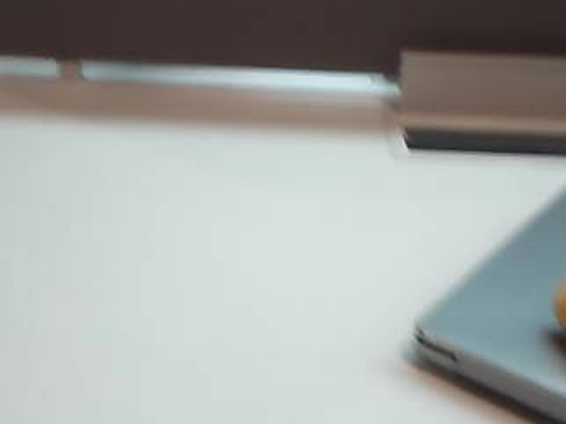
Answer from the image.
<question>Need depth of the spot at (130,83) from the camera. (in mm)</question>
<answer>The estimated depth of the spot at (130,83) from the camera is 782 millimetres.</answer>
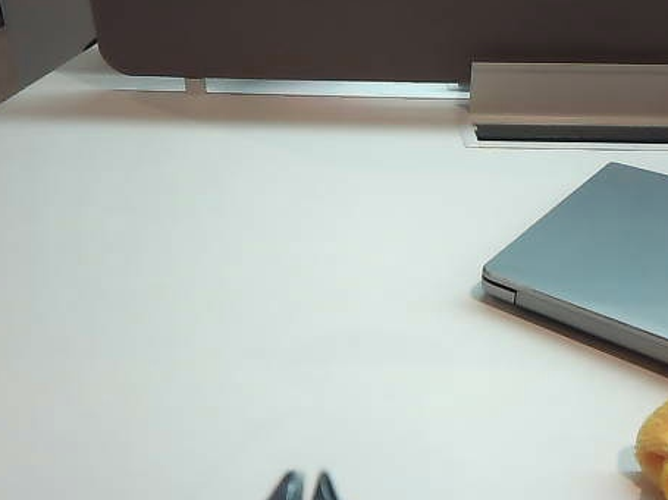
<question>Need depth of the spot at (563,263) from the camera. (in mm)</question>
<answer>The estimated depth of the spot at (563,263) from the camera is 408 millimetres.</answer>
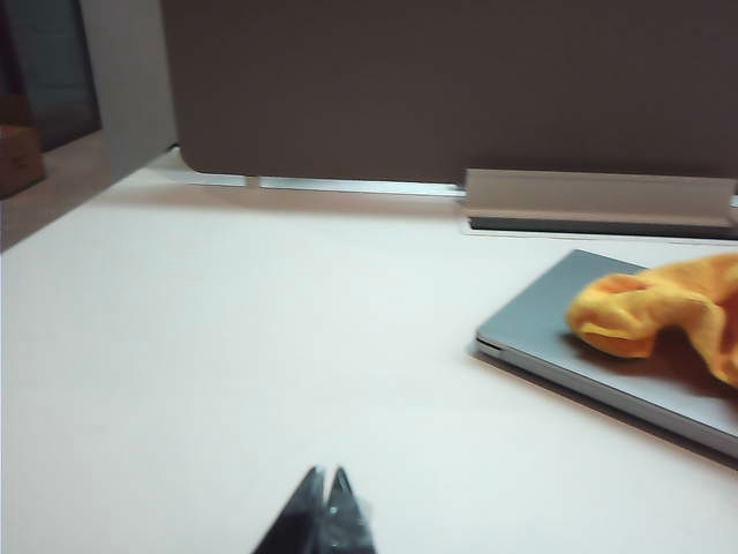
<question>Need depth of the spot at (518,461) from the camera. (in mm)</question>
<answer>The estimated depth of the spot at (518,461) from the camera is 321 millimetres.</answer>
